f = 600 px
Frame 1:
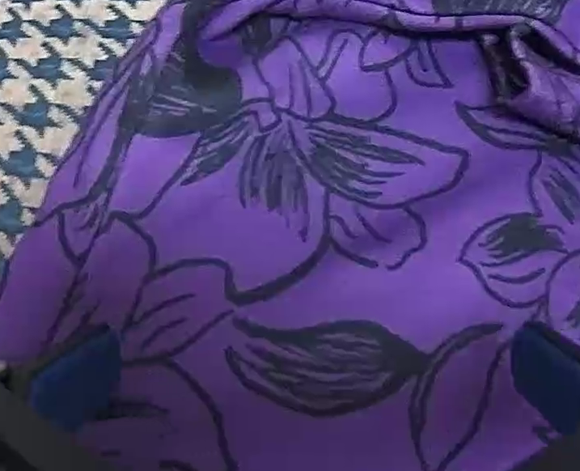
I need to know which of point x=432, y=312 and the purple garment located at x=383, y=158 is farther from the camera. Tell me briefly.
The purple garment located at x=383, y=158 is the farther one.

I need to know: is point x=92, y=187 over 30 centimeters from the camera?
Nope

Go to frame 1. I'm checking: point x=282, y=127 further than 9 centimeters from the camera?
Yep

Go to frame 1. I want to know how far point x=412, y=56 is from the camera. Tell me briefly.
I'd estimate 21.8 centimeters.

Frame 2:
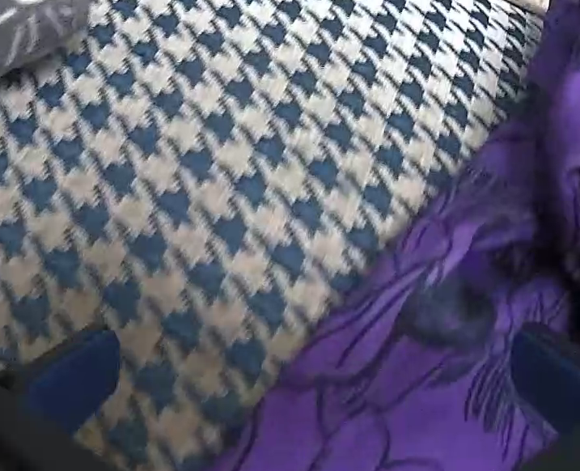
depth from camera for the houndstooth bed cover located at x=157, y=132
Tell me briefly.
Roughly 24.7 centimeters from the viewpoint.

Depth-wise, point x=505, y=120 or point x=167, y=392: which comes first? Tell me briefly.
That's point x=167, y=392.

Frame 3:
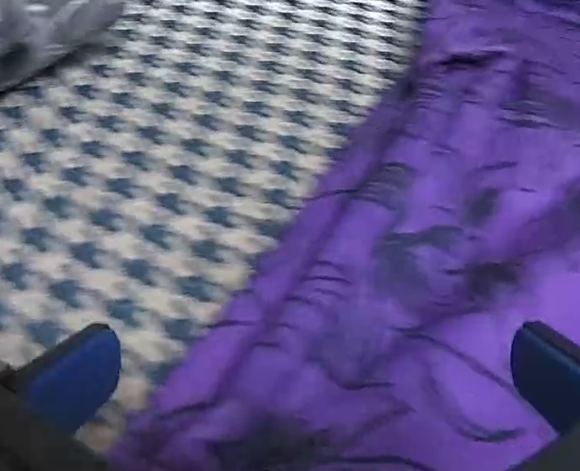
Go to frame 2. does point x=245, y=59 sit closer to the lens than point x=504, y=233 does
Nope

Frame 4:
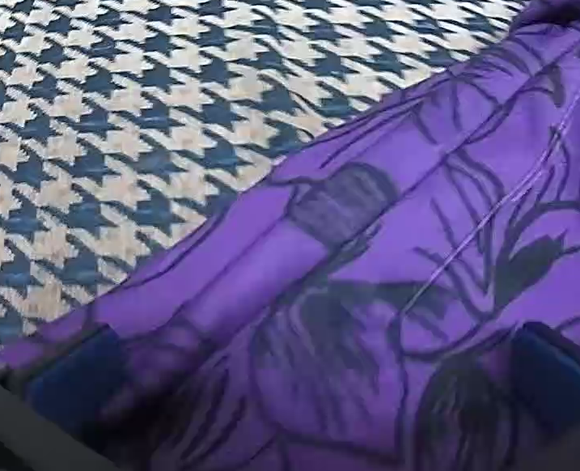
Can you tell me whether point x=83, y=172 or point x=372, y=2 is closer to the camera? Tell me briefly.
Point x=83, y=172 is nearer.

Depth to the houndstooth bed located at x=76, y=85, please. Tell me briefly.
Maybe 24.0 centimeters.

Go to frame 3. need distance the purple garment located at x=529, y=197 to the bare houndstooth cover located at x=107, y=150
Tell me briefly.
Approximately 21.3 centimeters.

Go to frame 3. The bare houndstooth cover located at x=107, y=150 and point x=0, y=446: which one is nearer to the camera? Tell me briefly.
Pretty sure it's point x=0, y=446.

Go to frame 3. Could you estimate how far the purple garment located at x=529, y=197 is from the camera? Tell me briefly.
Roughly 27.9 centimeters.

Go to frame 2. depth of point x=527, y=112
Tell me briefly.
About 27.5 centimeters.

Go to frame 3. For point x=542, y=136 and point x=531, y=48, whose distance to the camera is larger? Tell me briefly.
Point x=531, y=48 is the more distant one.

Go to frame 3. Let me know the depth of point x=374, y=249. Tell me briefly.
I'd say 24.8 centimeters.

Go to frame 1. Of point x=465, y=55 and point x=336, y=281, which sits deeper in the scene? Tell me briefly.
Point x=465, y=55, it's more distant.

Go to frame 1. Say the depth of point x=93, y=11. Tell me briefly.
23.3 centimeters or so.

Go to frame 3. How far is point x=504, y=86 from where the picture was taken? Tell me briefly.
It's about 31.0 centimeters away.

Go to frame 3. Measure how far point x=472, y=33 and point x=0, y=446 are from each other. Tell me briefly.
~34.3 centimeters

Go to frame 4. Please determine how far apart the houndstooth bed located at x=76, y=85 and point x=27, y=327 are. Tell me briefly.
Estimated: 11.0 centimeters.

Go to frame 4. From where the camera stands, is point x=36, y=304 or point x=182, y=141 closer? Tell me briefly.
Point x=36, y=304.

